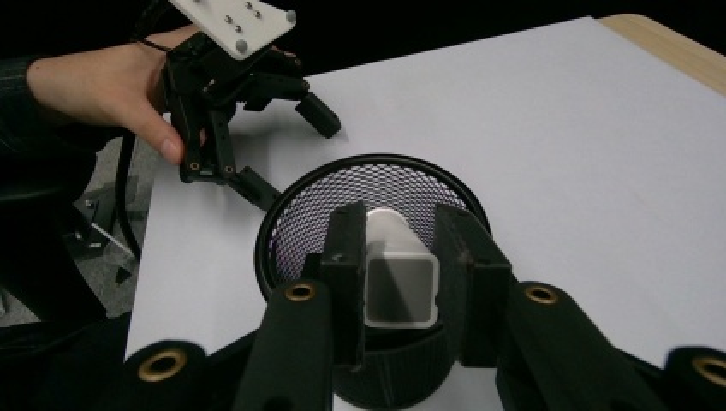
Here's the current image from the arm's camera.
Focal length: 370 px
Q1. Could you estimate how far the tube at [403, 283] is from the camera? Reply in plain English.
A1. The camera is separated from the tube at [403, 283] by 3.5 inches.

Q2. For this image, determine the depth of pixel [641, 112]. Reply in plain English.
A2. Along the camera's viewing axis, pixel [641, 112] is 12.7 inches out.

Q3. How far does pixel [725, 249] lie from the point of view of this shot? Reply in plain English.
A3. The scene depth at pixel [725, 249] is 9.1 inches.

Q4. Estimate how far from the lens pixel [86, 223] is. Reply in plain English.
A4. The distance from the camera to pixel [86, 223] is 43.4 inches.

